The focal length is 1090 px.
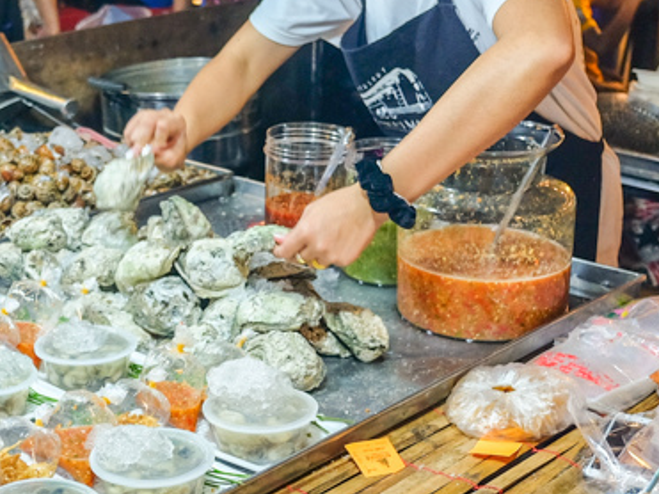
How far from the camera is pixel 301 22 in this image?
2.37 m

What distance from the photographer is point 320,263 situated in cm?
177

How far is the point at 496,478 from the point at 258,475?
348mm

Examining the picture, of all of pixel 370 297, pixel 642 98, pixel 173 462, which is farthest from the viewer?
pixel 642 98

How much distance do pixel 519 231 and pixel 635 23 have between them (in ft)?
13.4

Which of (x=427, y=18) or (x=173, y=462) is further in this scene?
(x=427, y=18)

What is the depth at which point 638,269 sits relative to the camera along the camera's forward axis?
4091mm

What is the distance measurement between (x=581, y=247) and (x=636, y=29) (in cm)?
345

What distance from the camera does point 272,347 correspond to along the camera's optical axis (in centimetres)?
171

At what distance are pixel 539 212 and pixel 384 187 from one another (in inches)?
14.4

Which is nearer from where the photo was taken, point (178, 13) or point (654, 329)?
point (654, 329)

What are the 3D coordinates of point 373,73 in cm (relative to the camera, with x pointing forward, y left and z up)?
(240, -9, 38)

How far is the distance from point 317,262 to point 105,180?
76 centimetres

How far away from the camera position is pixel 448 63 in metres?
2.23

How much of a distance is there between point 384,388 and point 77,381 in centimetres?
48

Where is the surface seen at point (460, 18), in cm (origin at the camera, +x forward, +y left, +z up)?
(216, -25, 44)

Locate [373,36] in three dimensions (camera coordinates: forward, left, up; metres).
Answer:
(2.35, -0.09, 0.45)

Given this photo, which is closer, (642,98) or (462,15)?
(462,15)

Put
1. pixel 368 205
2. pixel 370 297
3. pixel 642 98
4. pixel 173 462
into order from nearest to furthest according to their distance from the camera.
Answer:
pixel 173 462, pixel 368 205, pixel 370 297, pixel 642 98

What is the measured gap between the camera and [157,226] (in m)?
2.12

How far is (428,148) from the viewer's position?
1776mm

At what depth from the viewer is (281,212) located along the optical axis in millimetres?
2233

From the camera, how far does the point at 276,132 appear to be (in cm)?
235
